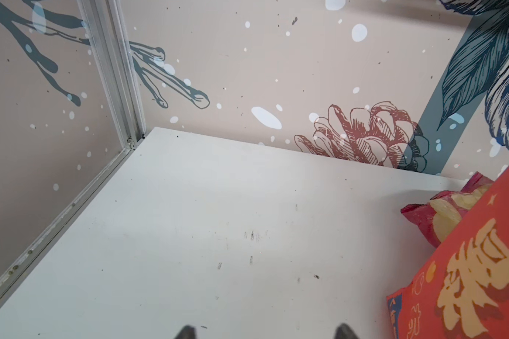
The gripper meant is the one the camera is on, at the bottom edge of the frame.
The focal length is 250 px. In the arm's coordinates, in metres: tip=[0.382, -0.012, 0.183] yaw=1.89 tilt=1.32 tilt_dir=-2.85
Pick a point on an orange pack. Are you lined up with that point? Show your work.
Orange pack: pixel (505, 317)
Where the gripper would land, going straight down: below the picture
Gap right in the picture ≈ 0.133 m
Gap up in the picture ≈ 0.021 m
Picture right, in the arm's axes = (cos(yaw), sin(yaw)) = (cos(1.89), sin(1.89)) = (-0.314, 0.949)
Picture up, in the arm's axes = (-sin(yaw), cos(yaw)) = (-0.949, -0.314)
Move = gap right × picture right + gap up × picture up = 0.133 × (-0.314, 0.949) + 0.021 × (-0.949, -0.314) = (-0.062, 0.120) m
New position = tip + move = (0.382, -0.012) + (-0.062, 0.120) = (0.320, 0.108) m
Length of the move = √((-0.062)² + 0.120²) = 0.135 m
Lined up (within 0.02 m)? 0.135 ≥ 0.02, so no
